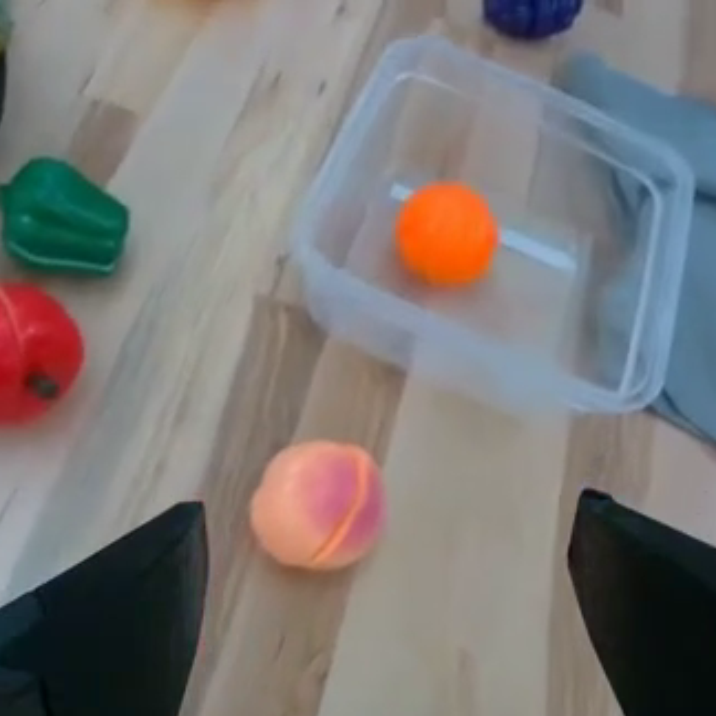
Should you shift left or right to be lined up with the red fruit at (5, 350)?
Left
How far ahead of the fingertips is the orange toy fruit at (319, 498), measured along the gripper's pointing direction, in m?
0.151 m
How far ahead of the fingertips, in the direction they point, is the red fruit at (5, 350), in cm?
15.9 cm
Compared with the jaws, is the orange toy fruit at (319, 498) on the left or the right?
Left
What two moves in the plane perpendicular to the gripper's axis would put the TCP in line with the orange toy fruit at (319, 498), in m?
Left 0.010 m and down 0.072 m
